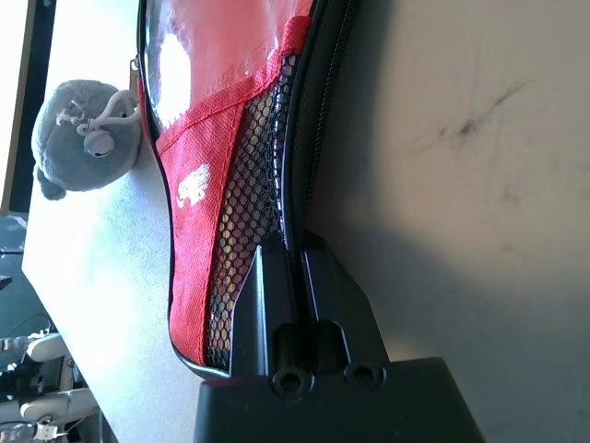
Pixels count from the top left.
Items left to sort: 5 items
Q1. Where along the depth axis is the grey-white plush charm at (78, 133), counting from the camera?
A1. About 255 mm.

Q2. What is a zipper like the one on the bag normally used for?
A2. It is used to open and close the bag so that things inside stay put.

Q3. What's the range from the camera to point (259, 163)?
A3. The depth is 135 mm.

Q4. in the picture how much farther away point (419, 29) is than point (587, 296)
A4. It's 34 mm farther away.

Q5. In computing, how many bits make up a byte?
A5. Eight bits

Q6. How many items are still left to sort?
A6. There are 5 items left to sort.

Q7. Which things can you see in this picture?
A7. I can see a red and black bag with mesh and a clear panel, a small grey plush toy, a pale tabletop, and a black gripper.

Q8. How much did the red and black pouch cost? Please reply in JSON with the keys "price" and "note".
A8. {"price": null, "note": "The photo doesn't show what the pouch cost."}

